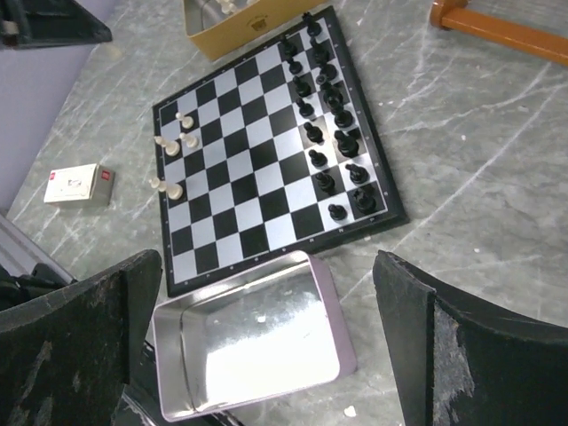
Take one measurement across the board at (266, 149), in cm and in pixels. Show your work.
True size ≈ 25.8 cm
Endpoints: (158, 188), (369, 113)
Size in the image = √((369 − 158)² + (188 − 113)²) = 224 px
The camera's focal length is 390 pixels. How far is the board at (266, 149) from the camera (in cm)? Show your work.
Depth = focal length × true size ÷ size in the image = 390 × 25.8 ÷ 224 = 44.9 cm
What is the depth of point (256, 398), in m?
0.34
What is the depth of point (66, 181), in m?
0.57
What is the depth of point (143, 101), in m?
0.59
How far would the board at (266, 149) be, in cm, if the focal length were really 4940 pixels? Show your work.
Depth = focal length × true size ÷ size in the image = 4940 × 25.8 ÷ 224 = 569.0 cm
